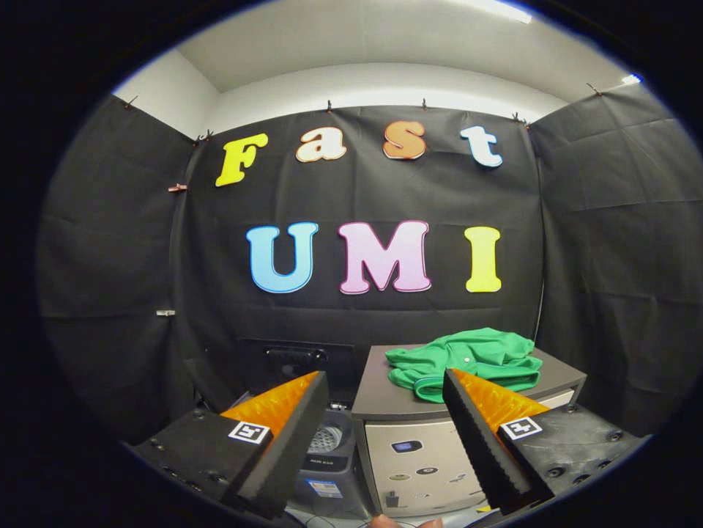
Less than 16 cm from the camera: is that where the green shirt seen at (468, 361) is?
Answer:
No
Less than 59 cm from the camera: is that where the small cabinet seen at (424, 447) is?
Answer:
Yes
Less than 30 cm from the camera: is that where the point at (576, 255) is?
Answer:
No
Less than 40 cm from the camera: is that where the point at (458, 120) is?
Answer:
No
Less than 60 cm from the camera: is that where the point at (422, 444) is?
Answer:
Yes
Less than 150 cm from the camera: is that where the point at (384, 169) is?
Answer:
Yes
